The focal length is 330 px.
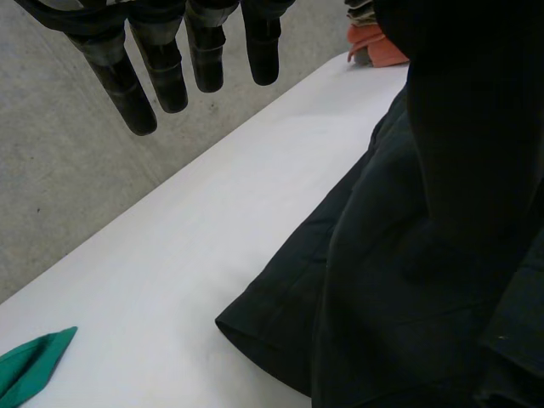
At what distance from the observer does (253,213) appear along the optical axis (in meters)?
0.44

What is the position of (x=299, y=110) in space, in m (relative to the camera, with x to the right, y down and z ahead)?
(0.055, -0.200, 0.690)

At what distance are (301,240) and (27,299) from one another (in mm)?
535

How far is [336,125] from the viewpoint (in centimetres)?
56.3

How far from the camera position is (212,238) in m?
0.43

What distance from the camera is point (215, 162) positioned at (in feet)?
2.18

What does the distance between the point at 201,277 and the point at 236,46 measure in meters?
0.61

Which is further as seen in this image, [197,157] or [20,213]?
[197,157]

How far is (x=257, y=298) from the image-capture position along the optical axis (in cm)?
24.7

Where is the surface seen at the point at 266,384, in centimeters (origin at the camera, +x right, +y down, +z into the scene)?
(-0.5, 13.4, 24.9)

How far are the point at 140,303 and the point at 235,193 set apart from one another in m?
0.21

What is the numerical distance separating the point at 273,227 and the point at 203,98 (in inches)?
19.18

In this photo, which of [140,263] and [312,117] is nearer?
[140,263]

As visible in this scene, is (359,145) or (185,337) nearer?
(185,337)

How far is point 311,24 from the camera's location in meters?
0.85

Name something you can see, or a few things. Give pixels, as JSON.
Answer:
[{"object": "garment", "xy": [408, 280]}]

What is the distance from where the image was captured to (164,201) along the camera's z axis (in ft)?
2.04

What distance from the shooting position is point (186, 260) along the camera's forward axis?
41.5 centimetres
